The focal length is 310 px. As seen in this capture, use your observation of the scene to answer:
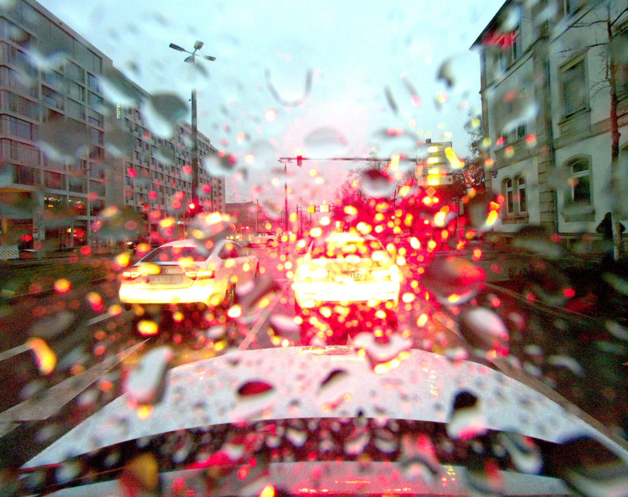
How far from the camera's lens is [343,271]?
4.98 m

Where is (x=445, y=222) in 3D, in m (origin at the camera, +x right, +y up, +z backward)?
(32.30, 6.39, -75.64)

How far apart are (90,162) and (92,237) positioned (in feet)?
41.7

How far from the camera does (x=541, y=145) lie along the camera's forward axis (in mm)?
12977

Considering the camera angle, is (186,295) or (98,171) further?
(98,171)

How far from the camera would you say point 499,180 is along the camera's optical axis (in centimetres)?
1669

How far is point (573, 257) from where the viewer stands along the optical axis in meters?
12.0

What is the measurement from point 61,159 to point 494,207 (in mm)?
59417

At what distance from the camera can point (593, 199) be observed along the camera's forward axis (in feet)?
35.9

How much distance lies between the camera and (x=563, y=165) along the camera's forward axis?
12239 mm

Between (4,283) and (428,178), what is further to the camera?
(428,178)

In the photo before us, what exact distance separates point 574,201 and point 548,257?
2378 mm

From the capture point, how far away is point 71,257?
75.7 ft

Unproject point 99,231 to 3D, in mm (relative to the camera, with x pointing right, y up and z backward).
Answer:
(-38155, 3147, -56616)

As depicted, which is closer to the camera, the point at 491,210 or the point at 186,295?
the point at 186,295

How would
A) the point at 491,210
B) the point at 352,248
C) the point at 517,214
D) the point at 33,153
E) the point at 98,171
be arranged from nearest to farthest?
the point at 352,248
the point at 517,214
the point at 491,210
the point at 33,153
the point at 98,171

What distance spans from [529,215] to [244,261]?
13.7 m

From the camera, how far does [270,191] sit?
44.2m

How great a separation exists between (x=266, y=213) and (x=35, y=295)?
137 ft

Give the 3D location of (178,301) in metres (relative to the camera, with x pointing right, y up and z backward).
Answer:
(-2.21, -0.84, -5.25)

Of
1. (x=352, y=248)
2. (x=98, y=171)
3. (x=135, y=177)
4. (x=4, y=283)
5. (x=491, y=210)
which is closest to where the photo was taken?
(x=352, y=248)

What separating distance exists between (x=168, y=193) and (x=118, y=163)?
1703 cm

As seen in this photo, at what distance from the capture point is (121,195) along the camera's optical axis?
59483 millimetres
